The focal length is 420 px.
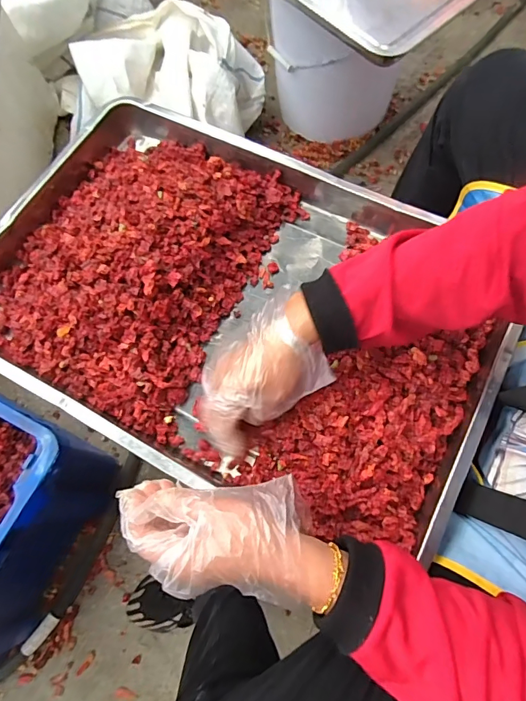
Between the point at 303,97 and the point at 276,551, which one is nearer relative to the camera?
the point at 276,551

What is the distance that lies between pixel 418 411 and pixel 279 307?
0.578 ft

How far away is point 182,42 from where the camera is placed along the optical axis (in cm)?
96.8

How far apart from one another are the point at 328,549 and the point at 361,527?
104mm

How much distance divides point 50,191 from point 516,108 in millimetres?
577

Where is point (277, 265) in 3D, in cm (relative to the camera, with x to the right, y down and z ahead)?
(1.9, -10.6, 52.1)

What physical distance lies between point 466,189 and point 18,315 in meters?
0.56

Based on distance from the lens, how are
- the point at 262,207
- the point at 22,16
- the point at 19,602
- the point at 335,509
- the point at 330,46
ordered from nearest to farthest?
1. the point at 335,509
2. the point at 262,207
3. the point at 19,602
4. the point at 330,46
5. the point at 22,16

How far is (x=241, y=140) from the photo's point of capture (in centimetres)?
53.5

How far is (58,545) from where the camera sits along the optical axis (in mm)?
706

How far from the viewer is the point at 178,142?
588 mm

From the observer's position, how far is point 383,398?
40.7cm

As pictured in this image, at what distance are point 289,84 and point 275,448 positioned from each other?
35.35 inches

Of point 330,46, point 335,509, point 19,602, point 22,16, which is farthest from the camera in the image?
point 22,16

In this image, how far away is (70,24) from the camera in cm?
101.4

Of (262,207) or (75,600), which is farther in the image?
(75,600)

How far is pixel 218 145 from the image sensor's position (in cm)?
55.8

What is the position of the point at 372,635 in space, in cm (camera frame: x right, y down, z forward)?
(7.4, 19.1, 27.7)

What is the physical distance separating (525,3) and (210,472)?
1.57 meters

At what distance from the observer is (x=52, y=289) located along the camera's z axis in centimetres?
47.5

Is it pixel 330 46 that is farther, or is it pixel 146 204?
pixel 330 46

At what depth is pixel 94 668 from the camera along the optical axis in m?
0.70

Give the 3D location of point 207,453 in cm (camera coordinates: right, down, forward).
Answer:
(-5.8, 10.9, 44.4)
